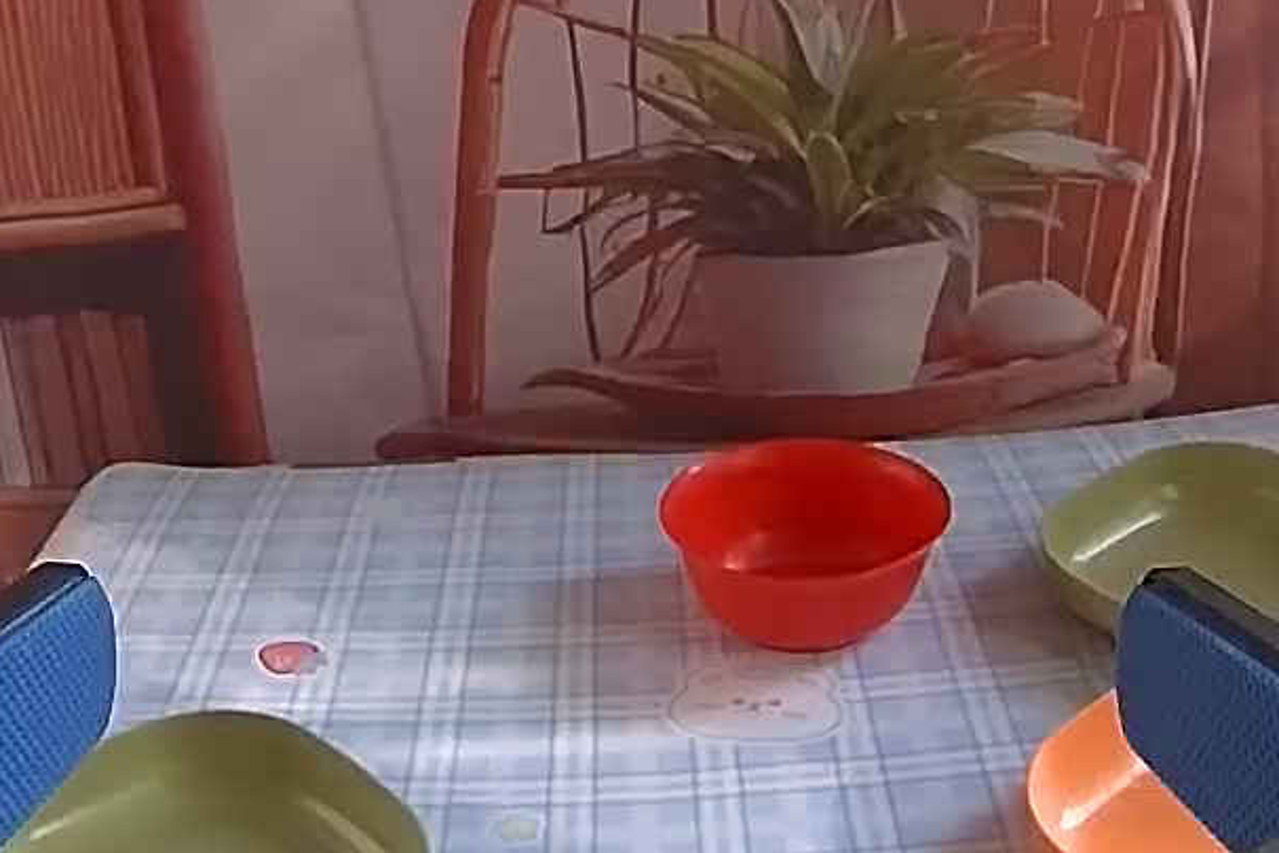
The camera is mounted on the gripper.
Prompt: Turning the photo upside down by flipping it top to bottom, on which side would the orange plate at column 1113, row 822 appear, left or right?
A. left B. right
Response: B

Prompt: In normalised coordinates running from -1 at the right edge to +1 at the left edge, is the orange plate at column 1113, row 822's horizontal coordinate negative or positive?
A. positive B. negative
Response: B

